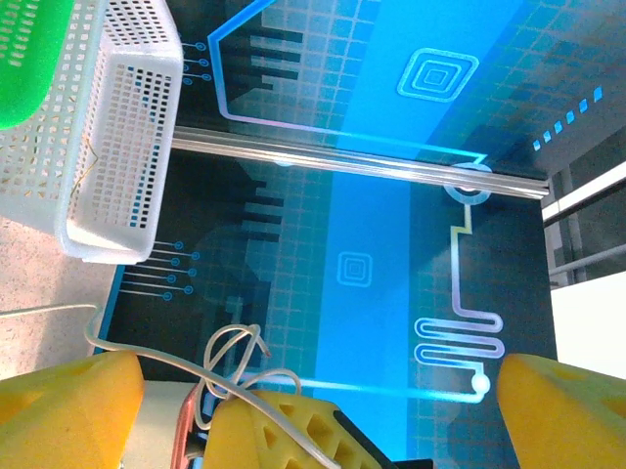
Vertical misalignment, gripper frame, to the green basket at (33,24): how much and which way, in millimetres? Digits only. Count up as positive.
85

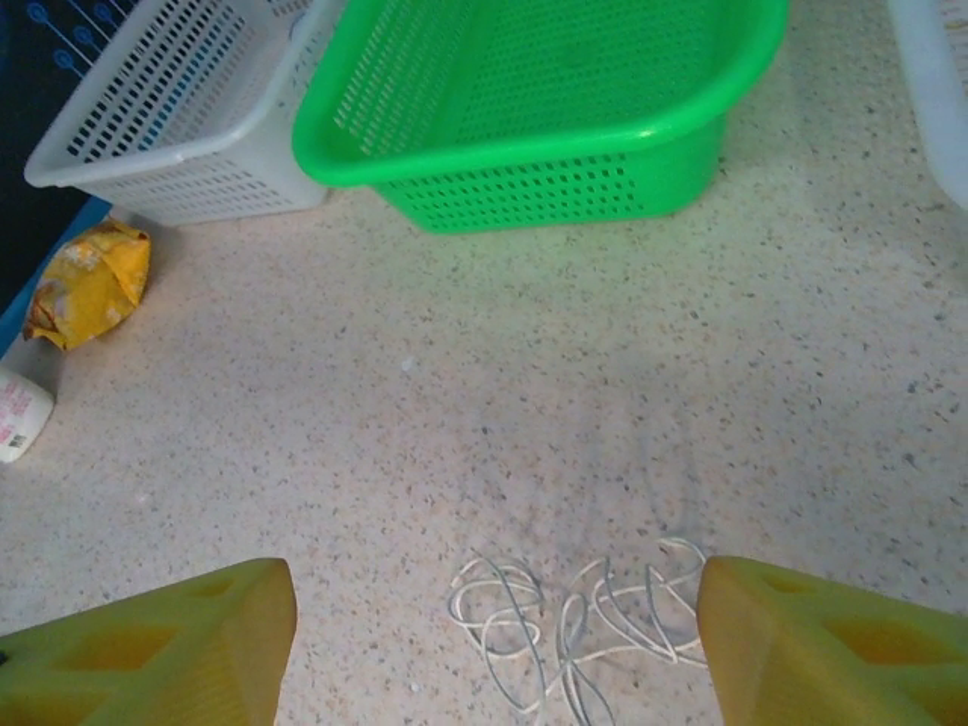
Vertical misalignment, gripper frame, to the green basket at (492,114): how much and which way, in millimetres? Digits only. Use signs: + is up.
48

